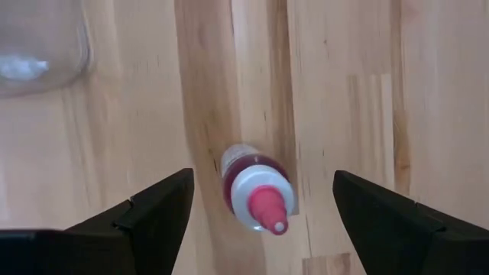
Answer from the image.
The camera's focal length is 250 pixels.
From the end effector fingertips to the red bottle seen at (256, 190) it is 0.4 in.
